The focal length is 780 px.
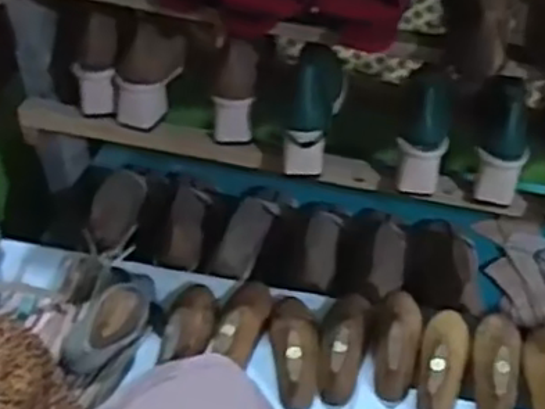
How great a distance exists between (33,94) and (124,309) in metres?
0.414

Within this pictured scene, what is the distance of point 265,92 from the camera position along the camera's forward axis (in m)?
1.050

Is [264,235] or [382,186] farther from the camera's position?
[264,235]

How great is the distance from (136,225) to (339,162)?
34.9 cm

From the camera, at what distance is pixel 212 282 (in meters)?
0.950

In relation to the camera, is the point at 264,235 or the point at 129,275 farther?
the point at 264,235

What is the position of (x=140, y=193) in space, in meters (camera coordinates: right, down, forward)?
(-0.185, -0.017, 1.146)

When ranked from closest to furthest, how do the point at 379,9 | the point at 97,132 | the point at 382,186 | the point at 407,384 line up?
the point at 379,9 → the point at 407,384 → the point at 382,186 → the point at 97,132

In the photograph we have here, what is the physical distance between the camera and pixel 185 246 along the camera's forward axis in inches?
42.33

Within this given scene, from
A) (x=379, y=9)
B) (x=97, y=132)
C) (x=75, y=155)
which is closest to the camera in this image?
(x=379, y=9)

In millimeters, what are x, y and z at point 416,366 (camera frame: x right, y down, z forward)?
(155, 174, 847)

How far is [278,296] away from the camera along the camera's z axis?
935 mm

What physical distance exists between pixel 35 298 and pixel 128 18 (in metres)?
0.340

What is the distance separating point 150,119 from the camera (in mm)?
982

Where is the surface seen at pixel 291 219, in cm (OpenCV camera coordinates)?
(2.8, 2.1, 112.8)

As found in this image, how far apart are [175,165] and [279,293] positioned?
18.43 inches

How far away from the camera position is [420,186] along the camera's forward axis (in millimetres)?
889

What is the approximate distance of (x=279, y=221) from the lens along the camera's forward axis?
1149 mm

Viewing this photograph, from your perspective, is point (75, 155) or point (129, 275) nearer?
point (129, 275)

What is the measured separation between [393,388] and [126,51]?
502 mm

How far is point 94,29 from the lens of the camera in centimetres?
95.0

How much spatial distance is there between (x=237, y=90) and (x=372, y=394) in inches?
14.68

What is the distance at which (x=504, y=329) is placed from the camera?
863mm
